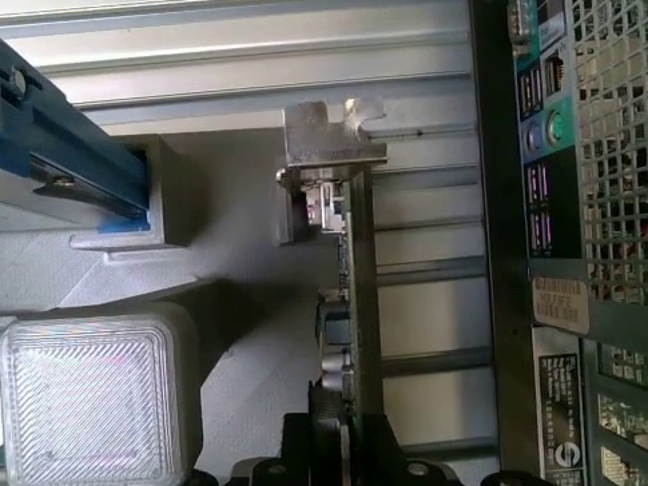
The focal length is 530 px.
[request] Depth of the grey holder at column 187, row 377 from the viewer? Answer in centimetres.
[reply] ~8.4 cm
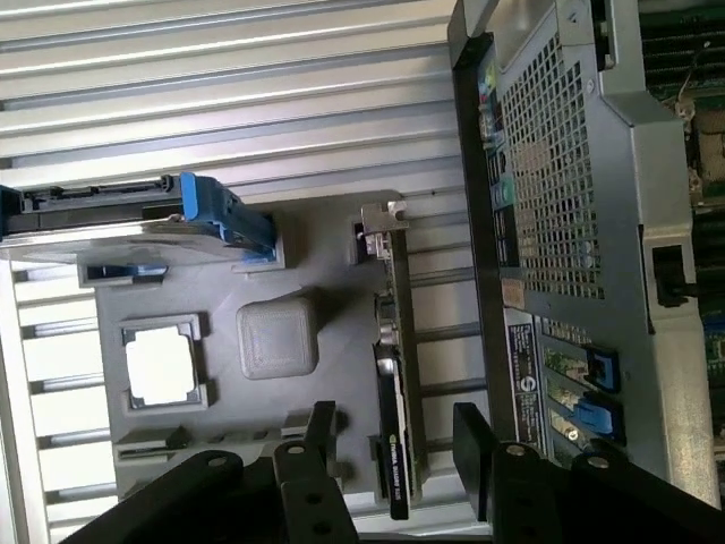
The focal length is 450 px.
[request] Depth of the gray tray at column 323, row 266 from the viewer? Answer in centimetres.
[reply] ~30.8 cm
